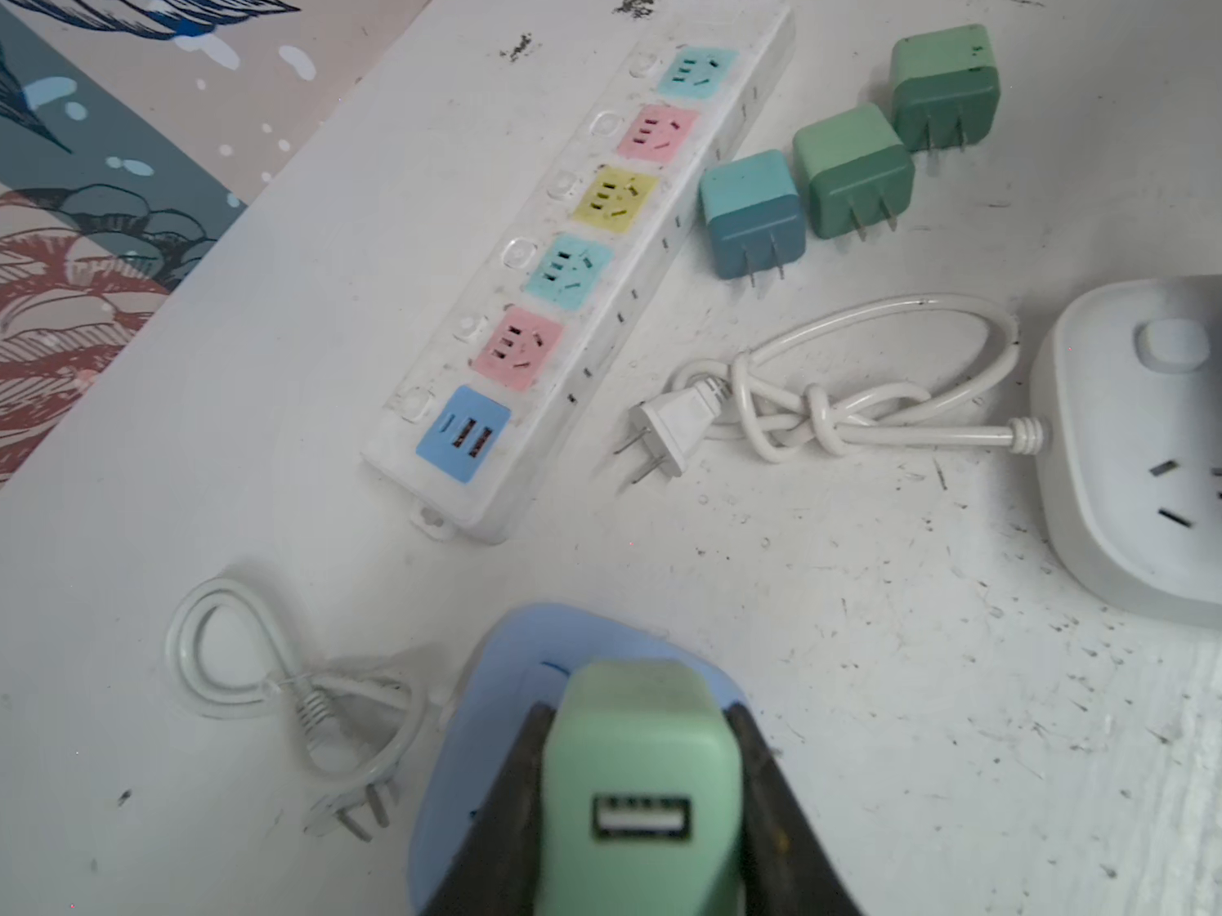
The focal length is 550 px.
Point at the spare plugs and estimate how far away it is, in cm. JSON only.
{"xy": [854, 170], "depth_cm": 23.6}
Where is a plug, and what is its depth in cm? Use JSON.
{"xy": [642, 775], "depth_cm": 6.9}
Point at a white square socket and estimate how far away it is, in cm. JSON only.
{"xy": [1128, 489], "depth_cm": 15.7}
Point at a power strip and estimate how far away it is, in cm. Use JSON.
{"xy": [576, 276], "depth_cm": 25.3}
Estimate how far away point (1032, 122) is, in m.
0.251
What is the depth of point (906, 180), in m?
0.235
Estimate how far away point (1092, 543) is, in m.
0.157
